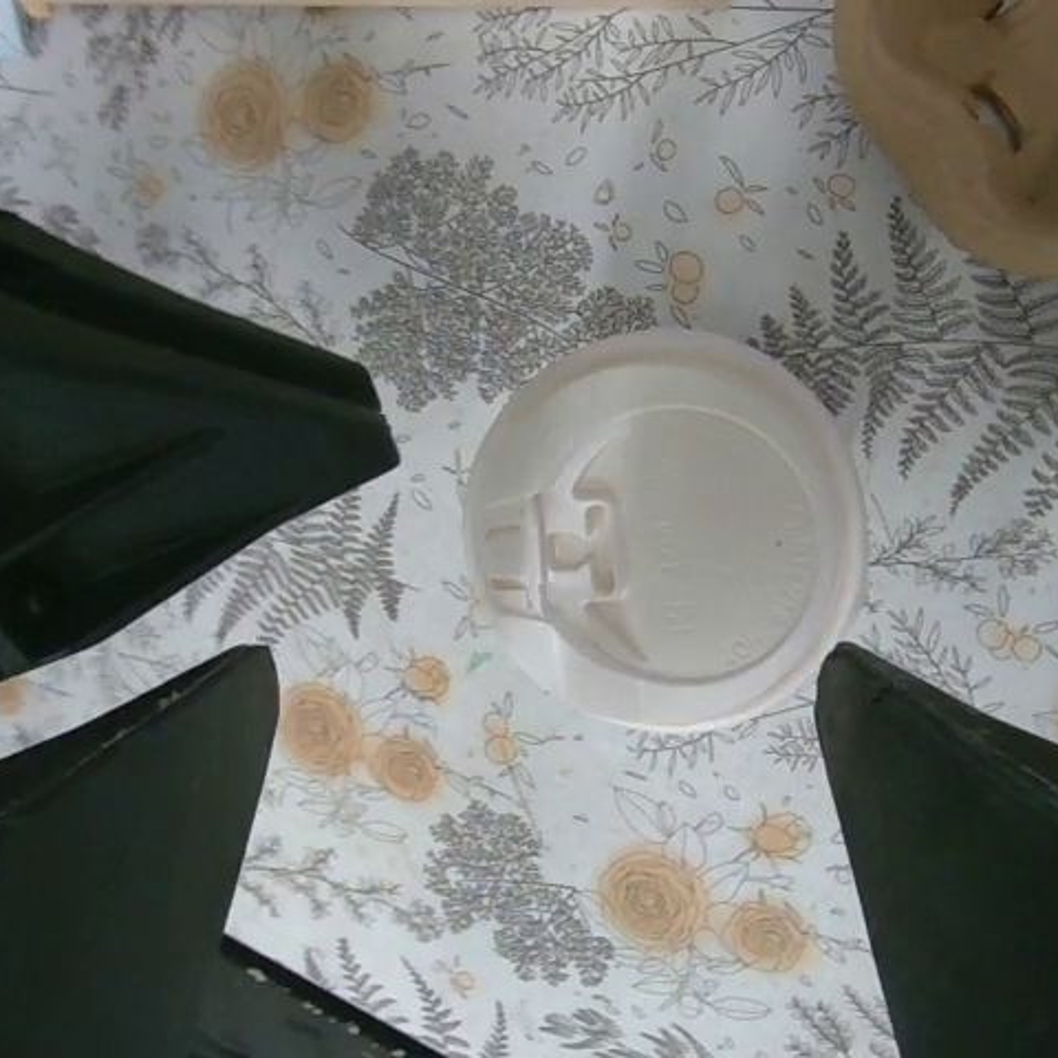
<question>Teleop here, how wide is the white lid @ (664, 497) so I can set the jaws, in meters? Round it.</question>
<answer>0.08</answer>
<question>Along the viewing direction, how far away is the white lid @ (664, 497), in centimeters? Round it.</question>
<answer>20</answer>
